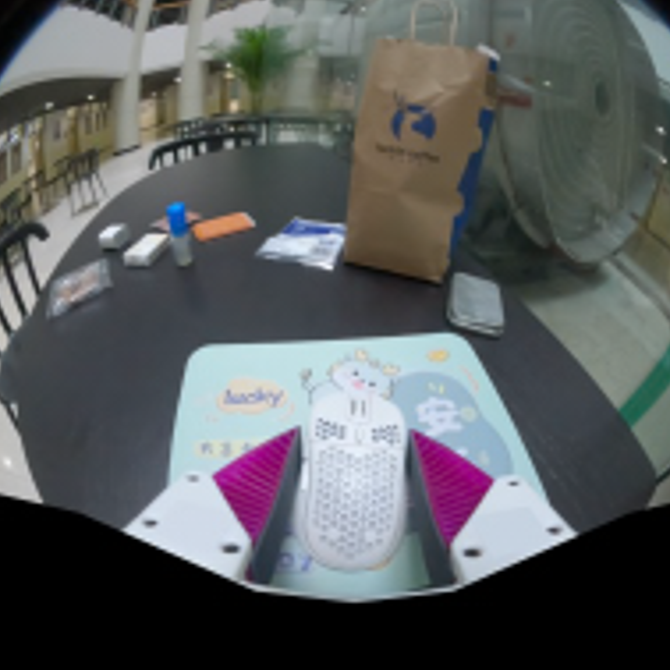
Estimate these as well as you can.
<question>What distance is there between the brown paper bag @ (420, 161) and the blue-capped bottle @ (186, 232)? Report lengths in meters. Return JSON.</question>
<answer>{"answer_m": 0.292}</answer>
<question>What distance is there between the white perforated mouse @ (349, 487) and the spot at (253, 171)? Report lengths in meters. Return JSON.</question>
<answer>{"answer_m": 0.813}</answer>
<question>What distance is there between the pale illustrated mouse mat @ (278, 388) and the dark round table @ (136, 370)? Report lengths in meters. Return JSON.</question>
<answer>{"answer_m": 0.137}</answer>
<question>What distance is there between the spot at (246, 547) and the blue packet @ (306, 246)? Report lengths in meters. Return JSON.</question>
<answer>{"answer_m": 0.381}</answer>
